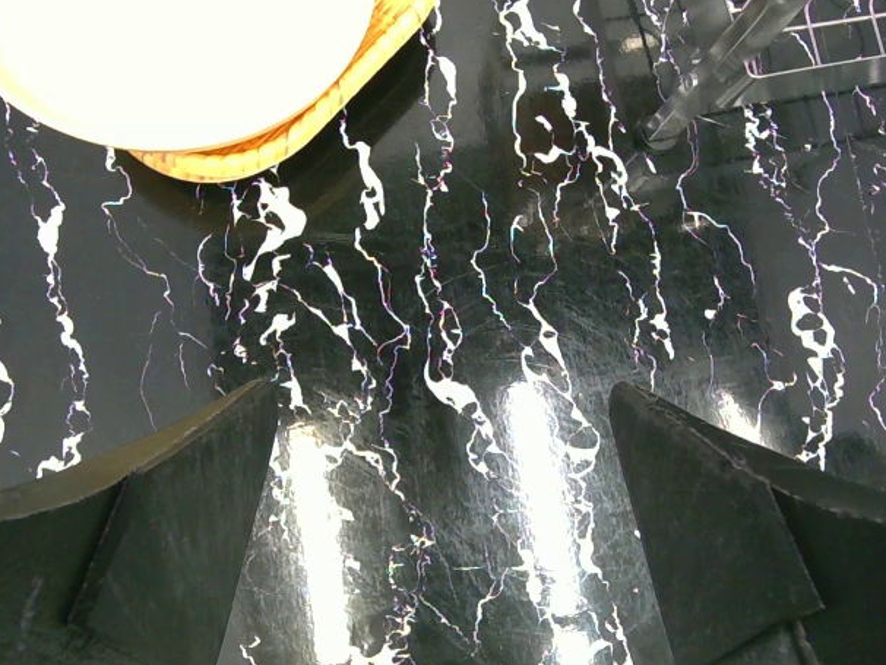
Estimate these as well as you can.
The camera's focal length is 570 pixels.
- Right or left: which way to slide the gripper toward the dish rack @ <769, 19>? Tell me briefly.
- Right for the dish rack @ <769, 19>.
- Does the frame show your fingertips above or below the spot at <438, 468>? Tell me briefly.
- In the frame, the fingertips are above the spot at <438, 468>.
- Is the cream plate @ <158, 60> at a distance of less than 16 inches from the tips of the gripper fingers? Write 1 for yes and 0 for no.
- 1
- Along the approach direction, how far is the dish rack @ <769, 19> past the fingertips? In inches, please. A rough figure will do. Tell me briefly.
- Approximately 6 inches.
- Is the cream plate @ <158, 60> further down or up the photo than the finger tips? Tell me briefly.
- In the photo, the cream plate @ <158, 60> appears further up.
